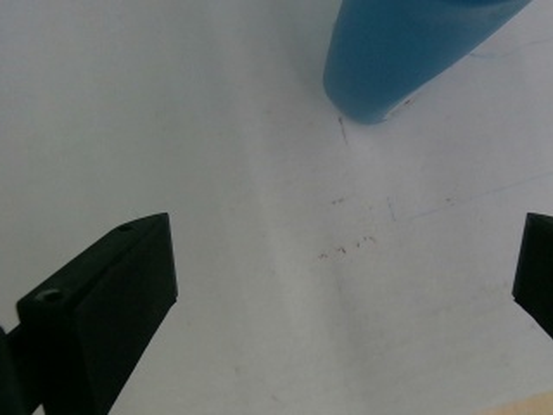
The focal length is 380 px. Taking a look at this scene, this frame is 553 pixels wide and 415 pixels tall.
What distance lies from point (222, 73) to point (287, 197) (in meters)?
0.077

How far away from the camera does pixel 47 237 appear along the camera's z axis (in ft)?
0.730

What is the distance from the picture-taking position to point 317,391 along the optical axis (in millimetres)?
215

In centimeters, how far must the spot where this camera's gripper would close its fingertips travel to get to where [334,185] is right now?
10.0

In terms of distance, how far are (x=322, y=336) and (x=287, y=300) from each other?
29 millimetres

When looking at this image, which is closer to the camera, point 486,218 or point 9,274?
point 486,218

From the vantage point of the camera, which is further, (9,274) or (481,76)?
(9,274)

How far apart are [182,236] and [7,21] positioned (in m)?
0.150

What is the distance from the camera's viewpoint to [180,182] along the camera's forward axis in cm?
21.5

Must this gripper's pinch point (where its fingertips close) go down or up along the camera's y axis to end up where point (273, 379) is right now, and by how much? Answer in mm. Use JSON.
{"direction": "down", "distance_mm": 91}

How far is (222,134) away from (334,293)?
4.30 inches

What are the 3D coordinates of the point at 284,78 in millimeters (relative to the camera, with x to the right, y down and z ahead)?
(5, -71, 207)

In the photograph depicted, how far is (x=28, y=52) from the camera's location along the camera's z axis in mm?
218

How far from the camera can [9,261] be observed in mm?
225

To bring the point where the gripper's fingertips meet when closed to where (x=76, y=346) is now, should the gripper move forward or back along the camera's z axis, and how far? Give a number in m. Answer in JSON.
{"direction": "back", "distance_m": 0.048}

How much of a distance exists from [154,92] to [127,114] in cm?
2.0

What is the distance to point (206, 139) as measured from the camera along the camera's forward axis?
0.212 m

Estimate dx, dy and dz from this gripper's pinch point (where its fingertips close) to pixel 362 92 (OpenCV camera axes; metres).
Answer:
(0.016, -0.056, 0.042)

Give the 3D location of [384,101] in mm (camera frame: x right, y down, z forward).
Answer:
(44, -43, 149)

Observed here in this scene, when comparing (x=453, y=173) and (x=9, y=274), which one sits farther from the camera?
(x=9, y=274)

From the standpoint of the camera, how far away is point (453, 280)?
0.674ft

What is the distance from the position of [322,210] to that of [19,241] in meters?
0.172

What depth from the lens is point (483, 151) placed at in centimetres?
20.0

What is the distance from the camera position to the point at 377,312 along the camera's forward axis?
210 mm

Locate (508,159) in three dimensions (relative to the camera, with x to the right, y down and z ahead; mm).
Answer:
(131, -27, 199)
